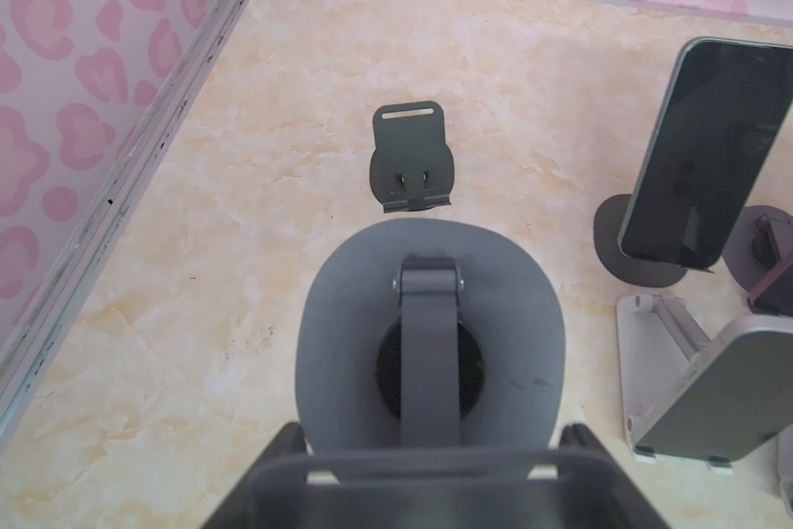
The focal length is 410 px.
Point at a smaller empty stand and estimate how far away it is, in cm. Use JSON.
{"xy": [410, 162], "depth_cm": 34.8}
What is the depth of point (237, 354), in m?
0.336
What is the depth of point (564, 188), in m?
0.393
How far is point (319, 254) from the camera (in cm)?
37.1
